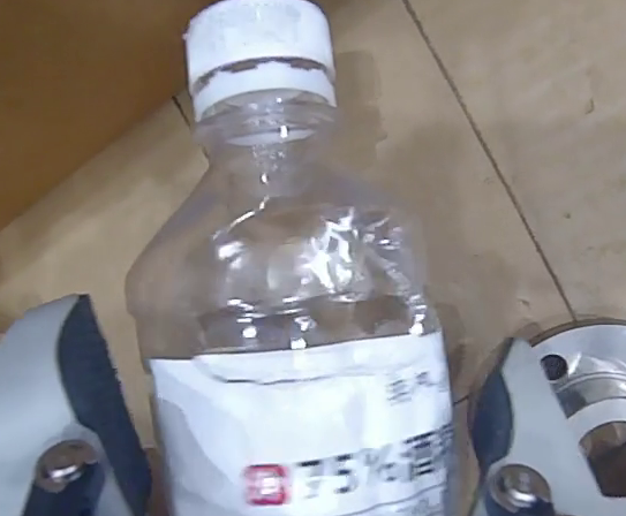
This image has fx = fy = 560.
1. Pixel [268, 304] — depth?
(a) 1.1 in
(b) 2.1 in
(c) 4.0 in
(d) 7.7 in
c
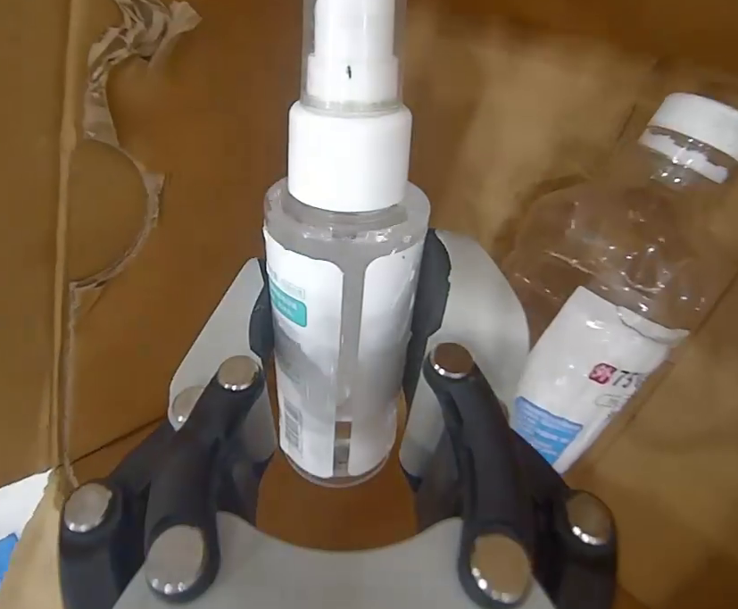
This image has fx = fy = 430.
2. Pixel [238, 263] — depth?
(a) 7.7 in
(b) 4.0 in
a
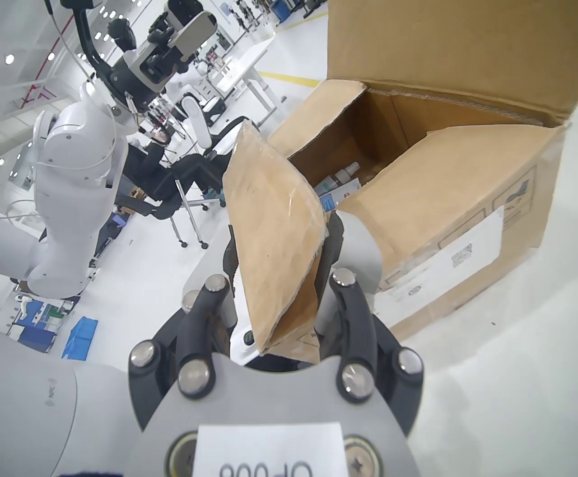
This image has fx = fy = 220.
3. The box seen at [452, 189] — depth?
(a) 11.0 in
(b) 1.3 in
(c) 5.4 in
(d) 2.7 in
c
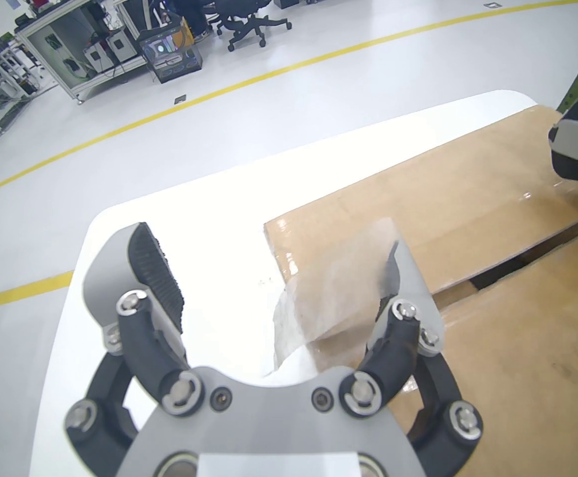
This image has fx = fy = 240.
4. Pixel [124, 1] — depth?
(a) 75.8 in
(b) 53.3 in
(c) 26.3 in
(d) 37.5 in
a
